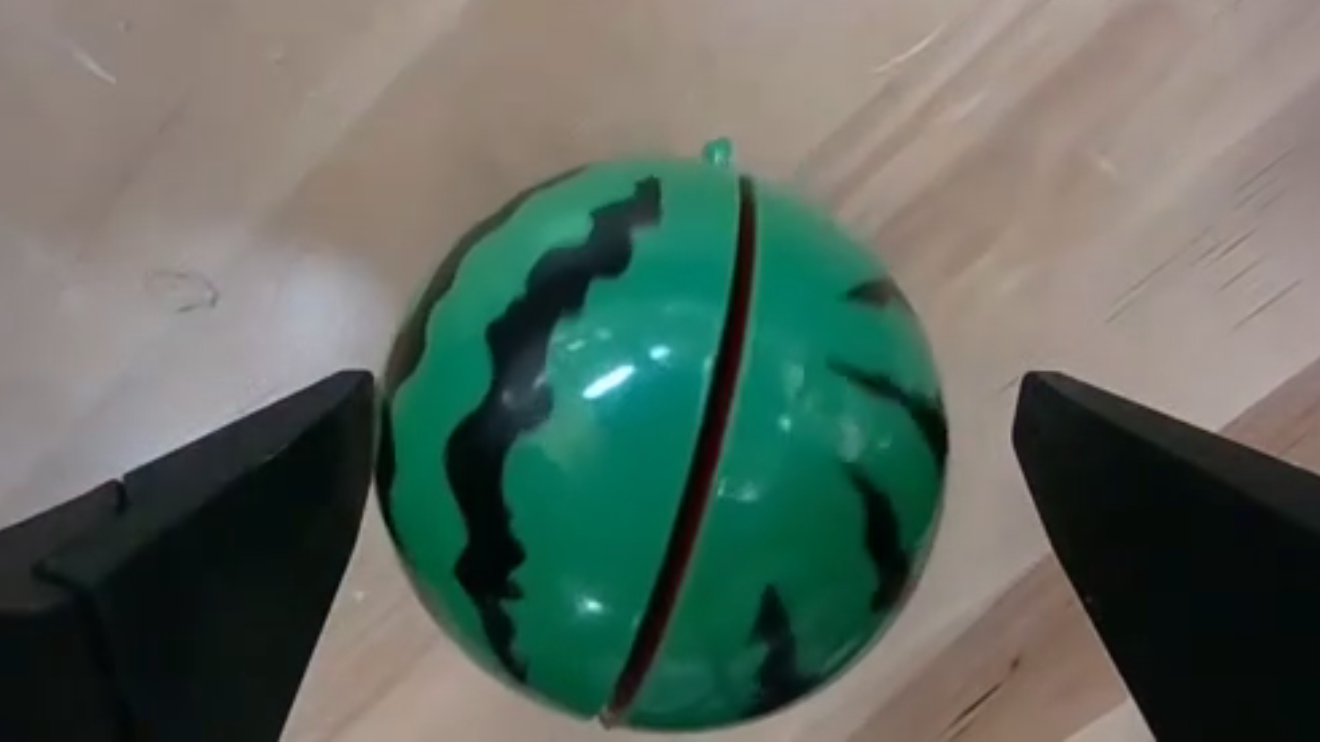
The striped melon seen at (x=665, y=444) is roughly 6.4cm across.
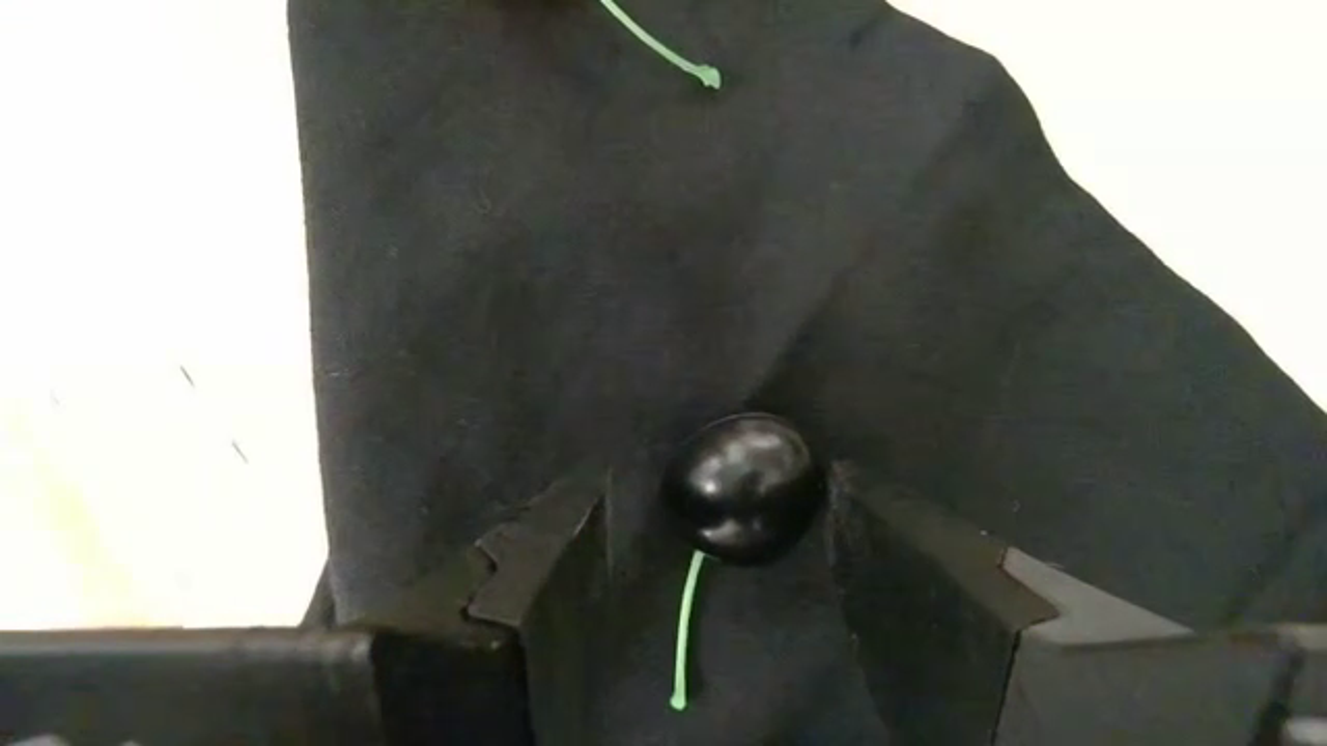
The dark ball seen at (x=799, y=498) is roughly 2.4cm across.
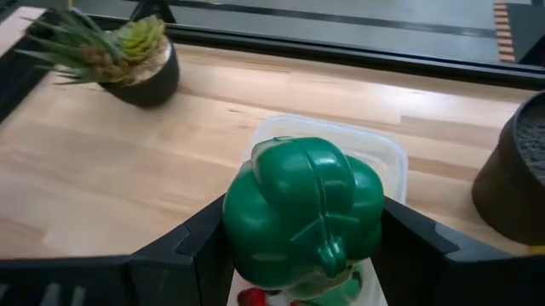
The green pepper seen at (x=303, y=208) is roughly 4.4cm across.
